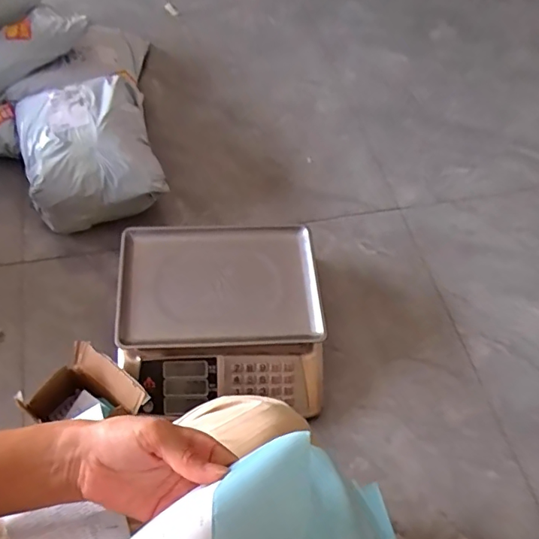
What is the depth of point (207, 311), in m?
0.838
